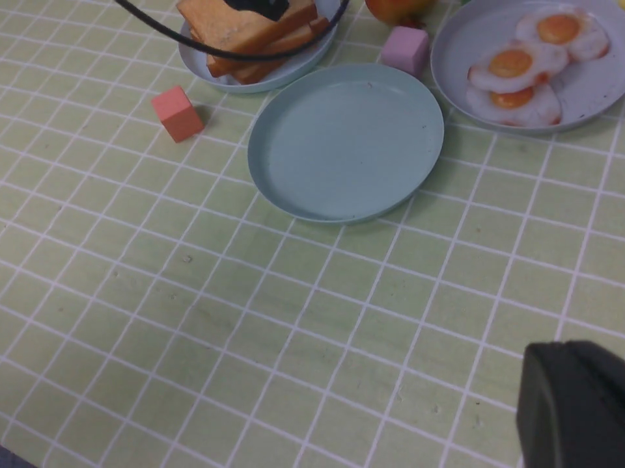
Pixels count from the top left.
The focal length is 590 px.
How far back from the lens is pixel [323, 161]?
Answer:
Somewhere near 56.5 centimetres.
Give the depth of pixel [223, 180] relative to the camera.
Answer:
It's about 58.6 centimetres away.
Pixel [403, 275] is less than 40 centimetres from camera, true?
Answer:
no
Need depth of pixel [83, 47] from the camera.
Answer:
Roughly 75.2 centimetres from the viewpoint.
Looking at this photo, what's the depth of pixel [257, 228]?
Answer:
Roughly 54.6 centimetres from the viewpoint.
